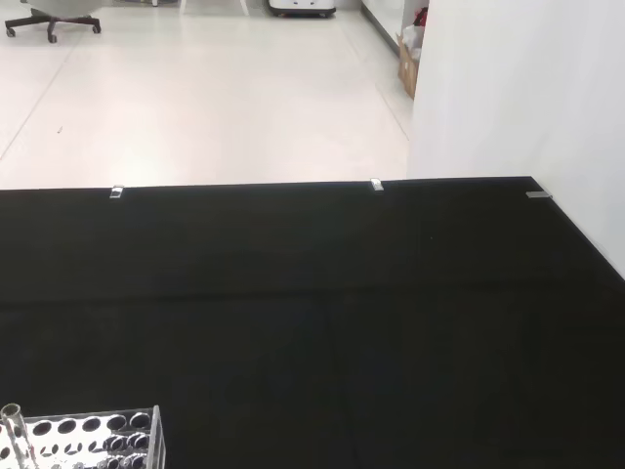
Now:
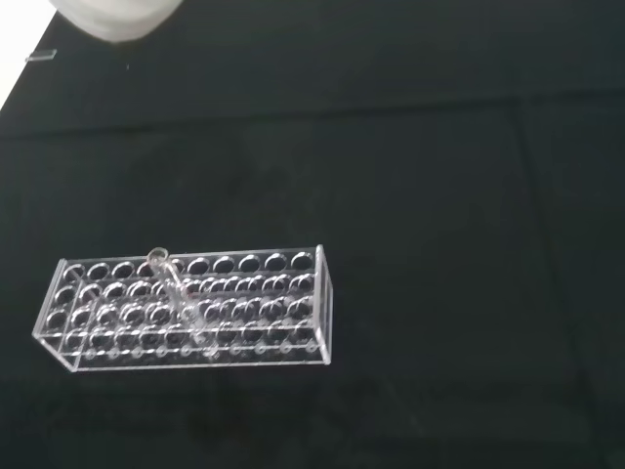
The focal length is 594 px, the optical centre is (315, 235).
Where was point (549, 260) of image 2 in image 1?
[345, 417]
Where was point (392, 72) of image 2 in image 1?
[227, 267]
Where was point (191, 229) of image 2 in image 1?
[34, 399]
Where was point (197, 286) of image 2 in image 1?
[39, 446]
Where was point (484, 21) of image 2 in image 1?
[300, 233]
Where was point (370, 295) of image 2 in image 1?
[199, 453]
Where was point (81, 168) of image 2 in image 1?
out of view
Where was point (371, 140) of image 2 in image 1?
[207, 321]
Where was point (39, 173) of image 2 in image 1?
out of view
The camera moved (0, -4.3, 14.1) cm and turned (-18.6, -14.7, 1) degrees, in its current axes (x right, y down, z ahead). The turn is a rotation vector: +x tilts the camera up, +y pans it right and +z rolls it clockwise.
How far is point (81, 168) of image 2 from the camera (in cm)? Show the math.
Same point in image 1: out of view, so can't triangulate
Depth by eye: about 74.6 cm
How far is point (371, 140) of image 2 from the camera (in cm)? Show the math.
Same point in image 1: (207, 321)
Lens distortion: small
With the camera's turn undone = (207, 321) rotated by (18.6, 14.7, -1) degrees = (362, 126)
Shift in y = 126 - 140 = -14 px
Pixels from centre = 126 - 235 = -109 px
Depth = (focal length * move down - pixels from centre * move ahead) / shift = (594 * (-4.3) - (-109) * 14.1) / (-14) = (-2554.2 - (-1536.9)) / (-14) = -1017.3 / (-14) = 72.7 cm
